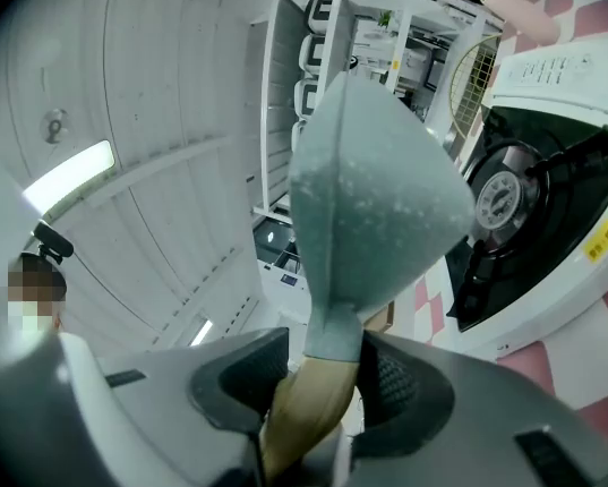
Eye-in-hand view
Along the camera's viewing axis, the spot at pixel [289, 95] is 124.1 centimeters out.
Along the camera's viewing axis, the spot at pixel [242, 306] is 419.1 centimeters out.
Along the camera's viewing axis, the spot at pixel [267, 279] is 509.9 centimeters out.
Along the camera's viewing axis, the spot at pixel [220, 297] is 311.8 centimeters out.
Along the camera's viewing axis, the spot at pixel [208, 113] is 161.1 centimeters out.
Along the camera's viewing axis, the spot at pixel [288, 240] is 624.3 centimeters out.
